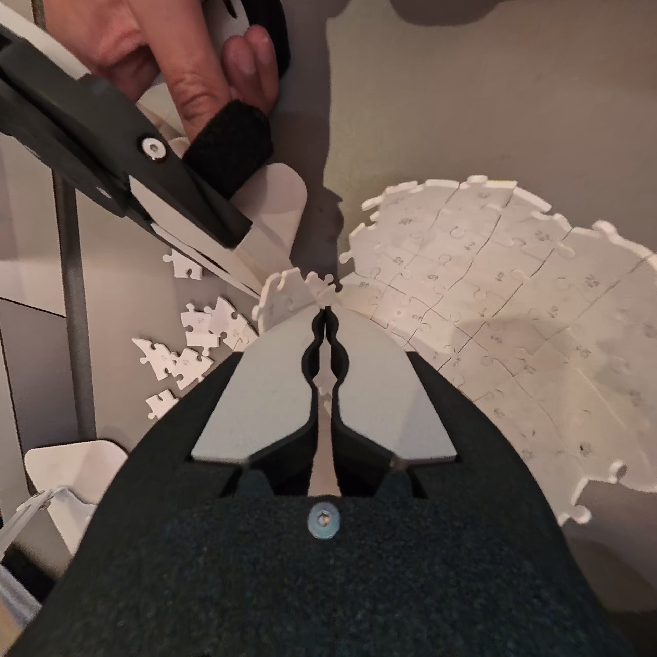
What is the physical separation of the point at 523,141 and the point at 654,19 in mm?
59

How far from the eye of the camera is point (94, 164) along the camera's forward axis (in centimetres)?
9.8

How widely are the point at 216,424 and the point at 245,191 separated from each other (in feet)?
0.323

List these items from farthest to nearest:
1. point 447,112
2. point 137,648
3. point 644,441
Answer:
point 447,112
point 644,441
point 137,648

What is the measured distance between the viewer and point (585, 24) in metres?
0.122

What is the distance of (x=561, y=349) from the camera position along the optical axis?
11.1 centimetres

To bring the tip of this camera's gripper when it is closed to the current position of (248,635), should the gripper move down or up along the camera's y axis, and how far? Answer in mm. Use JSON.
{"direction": "down", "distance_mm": 51}

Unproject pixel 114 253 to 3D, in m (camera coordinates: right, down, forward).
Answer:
(-0.170, -0.060, 0.218)

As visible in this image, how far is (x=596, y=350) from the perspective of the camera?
0.322 ft

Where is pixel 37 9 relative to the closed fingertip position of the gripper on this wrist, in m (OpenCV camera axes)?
(-0.194, -0.205, 0.042)

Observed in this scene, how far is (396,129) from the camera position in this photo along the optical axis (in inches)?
5.91

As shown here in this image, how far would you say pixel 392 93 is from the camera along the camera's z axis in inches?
5.76

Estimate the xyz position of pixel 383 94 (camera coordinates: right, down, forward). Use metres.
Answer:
(0.030, -0.125, 0.147)

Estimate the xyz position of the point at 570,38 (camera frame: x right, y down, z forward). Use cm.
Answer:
(10.9, -13.1, 12.4)

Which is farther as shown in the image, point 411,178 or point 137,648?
point 411,178

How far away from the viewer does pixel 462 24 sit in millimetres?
132

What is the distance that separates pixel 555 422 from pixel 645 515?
13.3cm

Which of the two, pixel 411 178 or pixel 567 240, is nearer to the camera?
pixel 567 240

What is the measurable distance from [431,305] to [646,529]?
0.629ft

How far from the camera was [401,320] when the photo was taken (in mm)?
163

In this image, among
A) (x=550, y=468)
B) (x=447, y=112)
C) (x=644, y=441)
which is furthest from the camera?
(x=447, y=112)

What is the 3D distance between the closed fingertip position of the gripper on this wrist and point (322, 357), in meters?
0.028

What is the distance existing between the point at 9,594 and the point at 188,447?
0.559m

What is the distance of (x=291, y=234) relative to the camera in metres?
0.130

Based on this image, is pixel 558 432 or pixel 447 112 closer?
pixel 558 432

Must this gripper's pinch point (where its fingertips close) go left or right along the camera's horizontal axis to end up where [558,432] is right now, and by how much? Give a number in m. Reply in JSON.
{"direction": "right", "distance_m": 0.093}

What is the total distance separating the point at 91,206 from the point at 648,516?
0.430 meters
